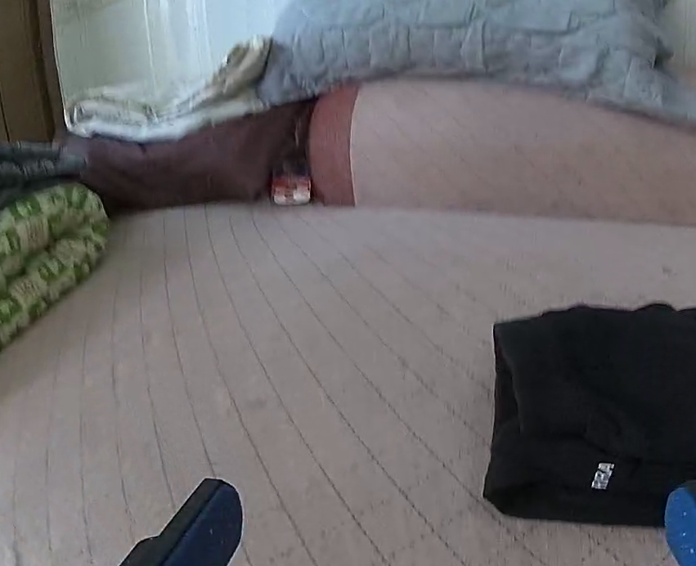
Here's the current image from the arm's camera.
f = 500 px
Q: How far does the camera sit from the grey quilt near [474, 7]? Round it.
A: 62 centimetres, roughly.
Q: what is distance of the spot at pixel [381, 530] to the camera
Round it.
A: 25 centimetres, roughly.
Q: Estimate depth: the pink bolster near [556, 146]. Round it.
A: Somewhere near 63 centimetres.
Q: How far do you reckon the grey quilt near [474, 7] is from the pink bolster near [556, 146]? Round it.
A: Somewhere around 23 centimetres.
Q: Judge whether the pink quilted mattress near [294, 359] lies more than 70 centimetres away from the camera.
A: nope
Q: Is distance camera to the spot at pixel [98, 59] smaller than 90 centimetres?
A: nope
